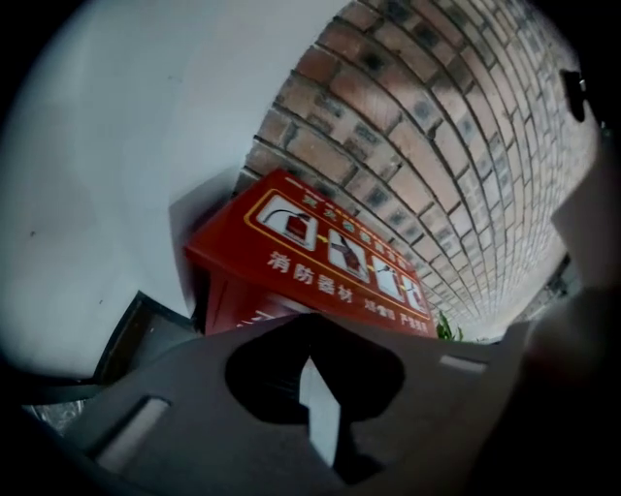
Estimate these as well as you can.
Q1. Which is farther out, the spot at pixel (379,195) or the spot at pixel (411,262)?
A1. I think the spot at pixel (411,262).

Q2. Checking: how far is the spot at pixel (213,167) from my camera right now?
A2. 15.5 cm from the camera.

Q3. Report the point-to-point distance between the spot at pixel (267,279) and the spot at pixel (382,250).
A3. 21.5 cm or so.

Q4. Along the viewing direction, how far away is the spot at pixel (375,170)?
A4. 23.3 cm.

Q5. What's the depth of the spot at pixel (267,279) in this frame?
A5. Estimated at 9.8 cm.

